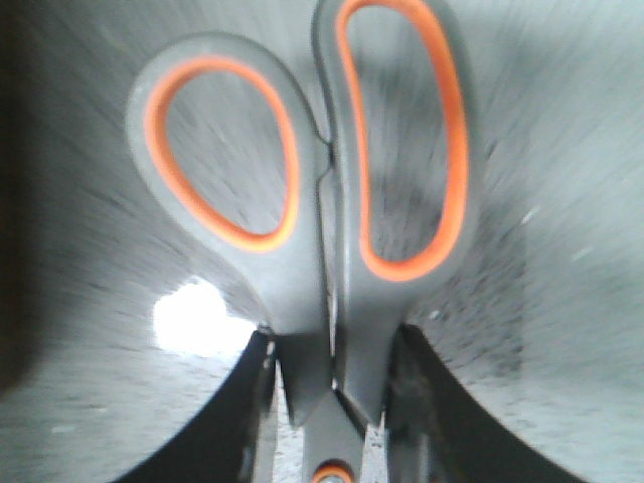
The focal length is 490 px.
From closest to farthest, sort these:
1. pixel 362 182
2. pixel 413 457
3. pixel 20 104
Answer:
pixel 413 457 < pixel 362 182 < pixel 20 104

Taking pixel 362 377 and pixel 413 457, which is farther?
pixel 362 377

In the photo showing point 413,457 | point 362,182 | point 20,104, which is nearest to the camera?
point 413,457

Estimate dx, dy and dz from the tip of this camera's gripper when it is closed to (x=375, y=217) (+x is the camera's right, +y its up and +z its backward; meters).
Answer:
(0.019, 0.037, -0.077)

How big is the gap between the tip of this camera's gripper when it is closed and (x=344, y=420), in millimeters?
14

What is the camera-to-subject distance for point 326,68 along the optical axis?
0.332 ft

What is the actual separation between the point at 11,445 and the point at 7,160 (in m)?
0.12

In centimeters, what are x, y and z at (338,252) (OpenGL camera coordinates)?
(0.3, -0.5, -11.0)

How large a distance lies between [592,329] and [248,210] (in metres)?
0.14

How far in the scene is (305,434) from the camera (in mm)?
120

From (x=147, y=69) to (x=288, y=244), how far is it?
0.04 m

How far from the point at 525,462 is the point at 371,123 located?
14.9 cm

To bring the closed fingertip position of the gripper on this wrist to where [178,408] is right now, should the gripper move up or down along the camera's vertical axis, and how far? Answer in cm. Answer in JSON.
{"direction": "down", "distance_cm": 3.9}

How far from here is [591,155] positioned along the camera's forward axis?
19.4 cm

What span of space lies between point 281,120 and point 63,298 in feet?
0.47

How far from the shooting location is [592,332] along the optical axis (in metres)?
0.19

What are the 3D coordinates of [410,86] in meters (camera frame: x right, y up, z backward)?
(0.033, 0.057, -0.194)

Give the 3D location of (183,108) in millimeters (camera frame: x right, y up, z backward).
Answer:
(-56, 48, -195)

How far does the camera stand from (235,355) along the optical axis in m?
0.20

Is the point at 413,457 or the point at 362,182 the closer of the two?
the point at 413,457

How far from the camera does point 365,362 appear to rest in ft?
0.36

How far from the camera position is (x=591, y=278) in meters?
0.19

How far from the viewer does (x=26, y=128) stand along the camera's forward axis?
0.620 feet

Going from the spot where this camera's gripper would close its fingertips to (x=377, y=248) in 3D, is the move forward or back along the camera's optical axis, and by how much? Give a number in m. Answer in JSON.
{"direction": "forward", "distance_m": 0.077}

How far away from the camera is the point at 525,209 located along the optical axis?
0.637 ft

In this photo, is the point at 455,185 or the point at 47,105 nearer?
the point at 455,185

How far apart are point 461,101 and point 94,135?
151 mm
